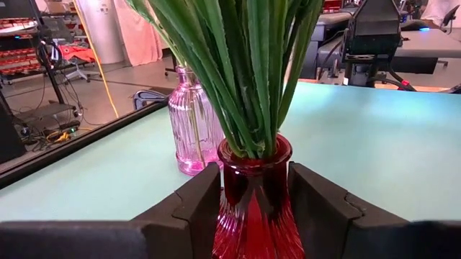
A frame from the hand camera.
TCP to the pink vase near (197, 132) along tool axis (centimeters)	14.7
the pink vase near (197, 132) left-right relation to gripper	left
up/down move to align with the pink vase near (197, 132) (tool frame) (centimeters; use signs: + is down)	3.3
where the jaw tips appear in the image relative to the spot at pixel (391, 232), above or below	above
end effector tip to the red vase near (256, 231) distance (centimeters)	2.6
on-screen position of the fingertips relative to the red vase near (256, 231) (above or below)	above
